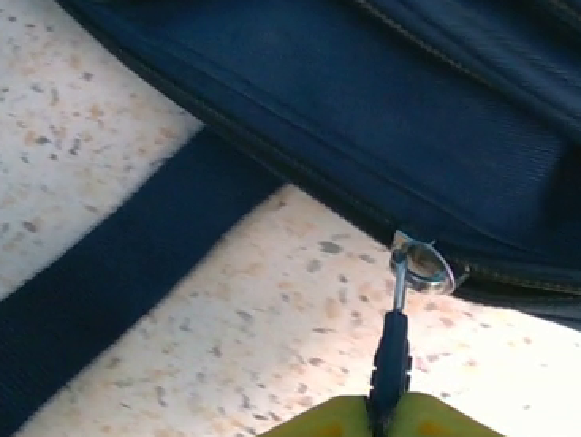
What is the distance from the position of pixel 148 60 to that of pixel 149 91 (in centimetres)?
3.0

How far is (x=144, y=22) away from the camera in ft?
0.405

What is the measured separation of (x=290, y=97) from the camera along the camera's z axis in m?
0.116

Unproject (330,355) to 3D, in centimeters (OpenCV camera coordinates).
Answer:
(1.0, 3.3, 15.0)

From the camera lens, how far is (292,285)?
151 mm

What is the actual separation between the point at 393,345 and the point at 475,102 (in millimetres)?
47

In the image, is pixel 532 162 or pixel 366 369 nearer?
pixel 532 162

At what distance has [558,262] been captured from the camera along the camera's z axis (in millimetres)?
105

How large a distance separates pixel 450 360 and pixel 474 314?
0.013m

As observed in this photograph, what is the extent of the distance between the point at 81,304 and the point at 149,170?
0.116ft

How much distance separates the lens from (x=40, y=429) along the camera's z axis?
0.516 ft

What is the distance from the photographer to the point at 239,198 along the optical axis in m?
0.150

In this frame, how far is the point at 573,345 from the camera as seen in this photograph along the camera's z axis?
0.144 metres

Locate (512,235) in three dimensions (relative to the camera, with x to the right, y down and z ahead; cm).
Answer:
(4.0, 0.3, 10.9)

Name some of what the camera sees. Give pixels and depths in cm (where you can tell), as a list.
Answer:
- dark strap (70, 334): 15.2 cm
- speckled table (7, 129): 15.9 cm
- backpack (497, 18)

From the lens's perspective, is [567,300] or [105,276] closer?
[567,300]

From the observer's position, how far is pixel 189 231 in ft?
0.499
